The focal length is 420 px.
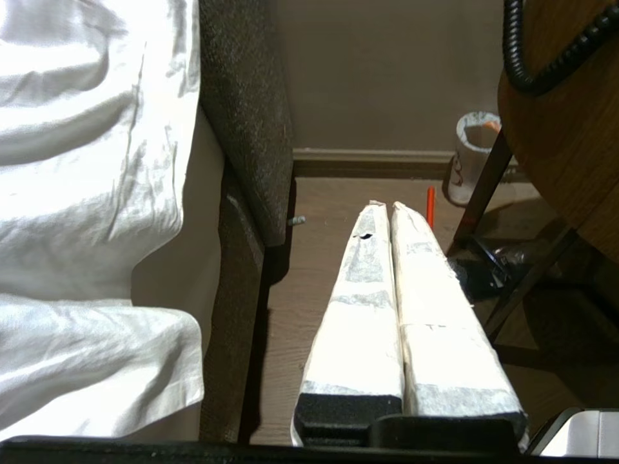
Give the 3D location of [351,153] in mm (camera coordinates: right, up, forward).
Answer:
(94, 172, 908)

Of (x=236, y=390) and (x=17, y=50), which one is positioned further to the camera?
(x=236, y=390)

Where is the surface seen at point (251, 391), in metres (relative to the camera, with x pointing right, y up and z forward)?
(-0.100, -0.281, 0.738)

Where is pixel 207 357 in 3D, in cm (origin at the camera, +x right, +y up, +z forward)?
(-10.8, -13.5, 45.8)

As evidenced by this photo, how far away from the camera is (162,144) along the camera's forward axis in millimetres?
282

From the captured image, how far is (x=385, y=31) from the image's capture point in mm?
650

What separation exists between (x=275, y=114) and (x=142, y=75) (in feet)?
1.225

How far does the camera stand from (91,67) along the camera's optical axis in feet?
0.827

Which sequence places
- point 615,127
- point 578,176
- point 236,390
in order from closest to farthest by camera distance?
point 615,127
point 578,176
point 236,390

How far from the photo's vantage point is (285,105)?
722mm

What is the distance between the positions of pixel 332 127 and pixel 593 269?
574mm

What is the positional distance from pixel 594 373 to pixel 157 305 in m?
0.717

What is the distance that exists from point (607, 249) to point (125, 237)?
13.39 inches

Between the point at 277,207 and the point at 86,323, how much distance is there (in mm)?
482

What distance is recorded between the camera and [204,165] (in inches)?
18.02

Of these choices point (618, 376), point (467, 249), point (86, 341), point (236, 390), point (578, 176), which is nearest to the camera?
point (86, 341)

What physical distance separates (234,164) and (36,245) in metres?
0.340

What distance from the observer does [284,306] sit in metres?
0.816

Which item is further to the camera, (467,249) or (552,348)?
(467,249)

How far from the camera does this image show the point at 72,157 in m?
0.233

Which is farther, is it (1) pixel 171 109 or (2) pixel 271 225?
(2) pixel 271 225

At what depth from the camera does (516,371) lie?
0.681 meters

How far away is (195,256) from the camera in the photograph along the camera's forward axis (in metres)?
0.412
